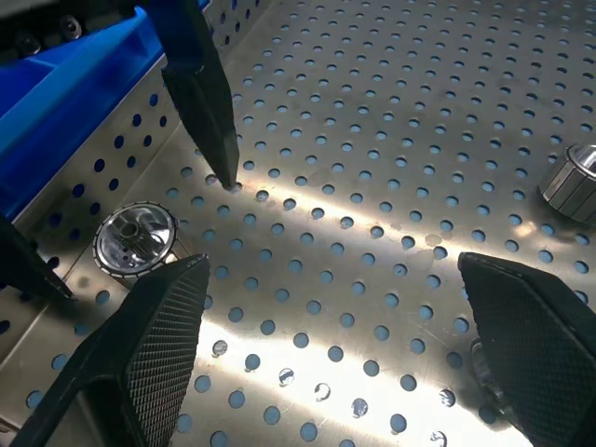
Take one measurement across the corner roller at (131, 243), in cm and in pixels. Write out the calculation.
Physical span ~ 3.9 cm
Edges: (96, 263), (177, 219)
Span in pixels = sqrt((177 - 96)**2 + (263 - 219)**2) = 92 px
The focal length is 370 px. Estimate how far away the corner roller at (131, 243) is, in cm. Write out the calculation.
Distance = focal length * physical span / span in pixels = 370 * 3.9 / 92 = 15.7 cm
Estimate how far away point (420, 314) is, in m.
0.170
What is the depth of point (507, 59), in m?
0.267
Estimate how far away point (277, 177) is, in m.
0.211
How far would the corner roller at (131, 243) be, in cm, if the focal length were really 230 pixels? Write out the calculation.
Distance = focal length * physical span / span in pixels = 230 * 3.9 / 92 = 9.8 cm
